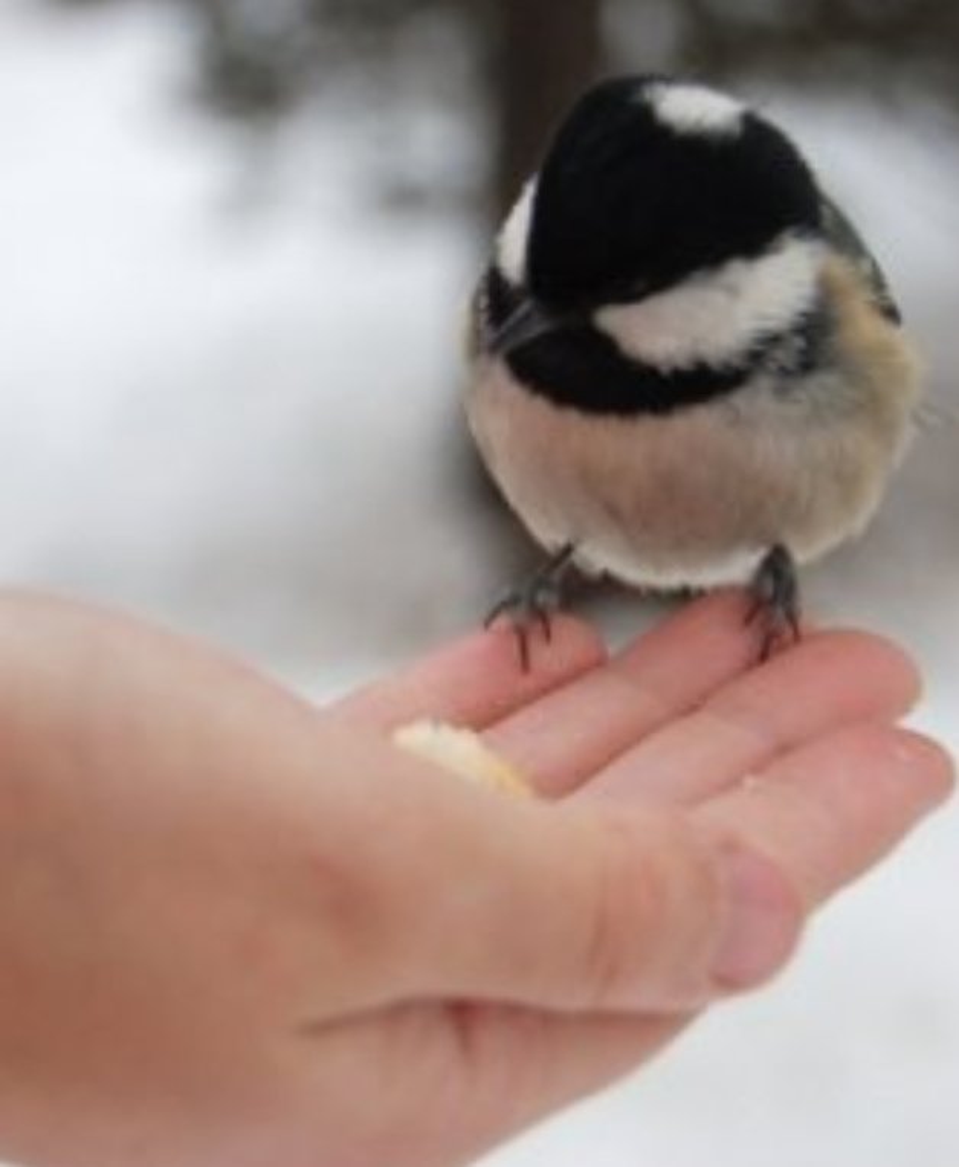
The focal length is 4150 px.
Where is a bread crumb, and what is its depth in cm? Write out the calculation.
Pixel: (461, 755)
Edge pixels: (400, 726), (532, 790)
Size in pixels = √((532 - 400)² + (790 - 726)²) = 147 px
True size ≈ 1.6 cm
Distance from the camera = focal length · true size / size in pixels = 4150 · 1.6 / 147 = 45.2 cm
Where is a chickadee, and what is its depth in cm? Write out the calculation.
Pixel: (686, 356)
Edge pixels: (645, 77), (764, 654)
Size in pixels = √((764 - 645)² + (654 - 77)²) = 589 px
True size ≈ 7.1 cm
Distance from the camera = focal length · true size / size in pixels = 4150 · 7.1 / 589 = 50.0 cm
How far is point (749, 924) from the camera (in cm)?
41.4
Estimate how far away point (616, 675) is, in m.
0.505
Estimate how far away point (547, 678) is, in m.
0.513
